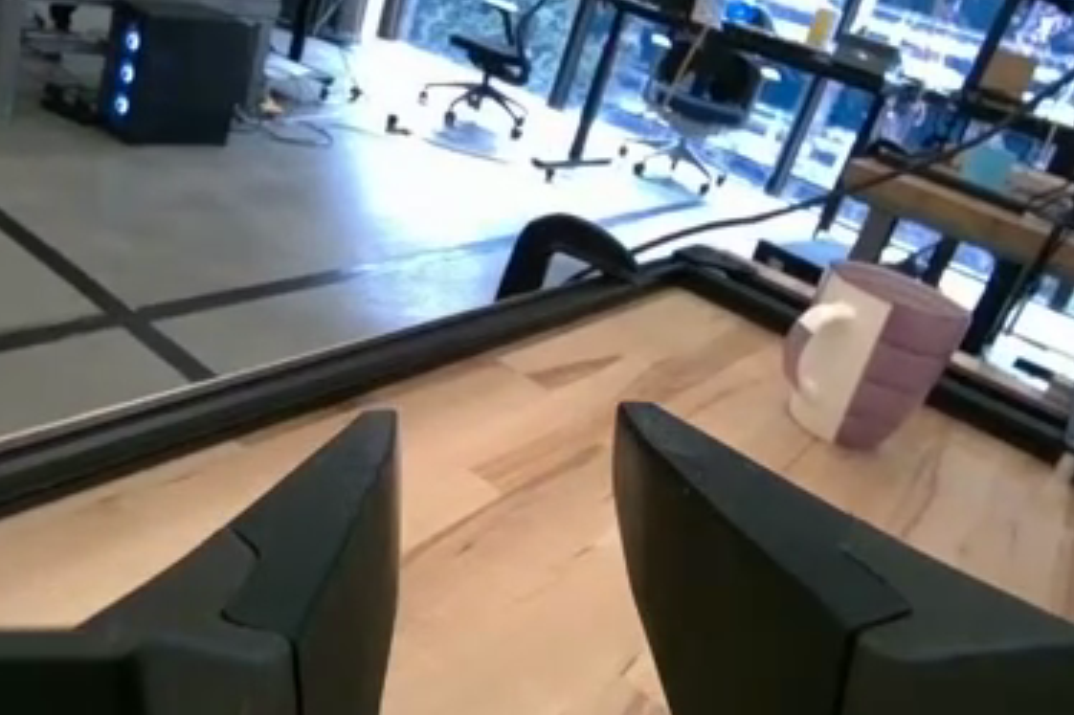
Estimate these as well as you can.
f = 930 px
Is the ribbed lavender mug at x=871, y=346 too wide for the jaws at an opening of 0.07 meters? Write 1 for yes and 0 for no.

1

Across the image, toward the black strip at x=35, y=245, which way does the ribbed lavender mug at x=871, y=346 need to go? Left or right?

left

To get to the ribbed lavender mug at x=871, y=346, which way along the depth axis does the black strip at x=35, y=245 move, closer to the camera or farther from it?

closer

